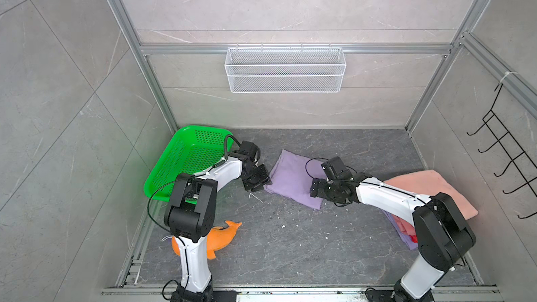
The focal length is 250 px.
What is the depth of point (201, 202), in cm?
53.0
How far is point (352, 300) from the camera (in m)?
0.76
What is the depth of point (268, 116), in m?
1.23
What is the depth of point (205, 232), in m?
0.54
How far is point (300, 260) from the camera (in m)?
0.83
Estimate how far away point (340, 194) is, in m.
0.70
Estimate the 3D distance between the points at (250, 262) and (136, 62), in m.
0.86
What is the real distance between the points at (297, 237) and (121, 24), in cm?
96.3
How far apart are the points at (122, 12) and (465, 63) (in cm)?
122.6
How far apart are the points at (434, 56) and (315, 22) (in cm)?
50.3
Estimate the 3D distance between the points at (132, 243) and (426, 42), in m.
1.34
